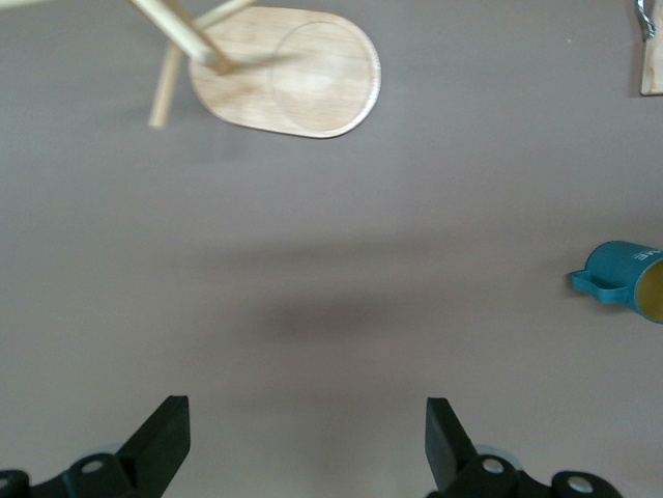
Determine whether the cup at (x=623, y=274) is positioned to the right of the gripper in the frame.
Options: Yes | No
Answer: Yes
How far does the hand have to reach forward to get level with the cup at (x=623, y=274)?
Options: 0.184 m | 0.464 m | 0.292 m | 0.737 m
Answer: 0.292 m
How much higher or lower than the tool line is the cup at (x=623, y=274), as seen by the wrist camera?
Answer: Up by 0.013 m
